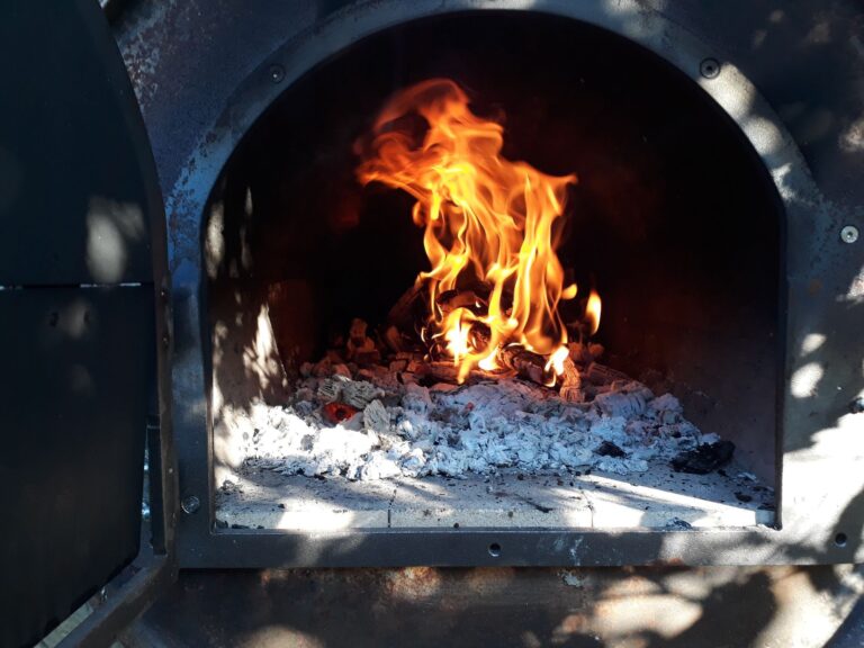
Along its longest axis, how long is the black charcoal chunk at (704, 458)?
Options: 3.3 cm | 5.0 cm | 2.2 cm | 1.4 cm

5.0 cm

I need the length of the fire at (477, 225).
Options: 14.0 cm | 30.0 cm

30.0 cm

Which one is less deep in the scene, the black charcoal chunk at (704, 458) or the fire at (477, 225)?
Options: the fire | the black charcoal chunk

the black charcoal chunk

Using depth, how far is the fire at (477, 225) from the black charcoal chunk at (704, 458)?
Options: 33.8 cm | 49.7 cm

33.8 cm

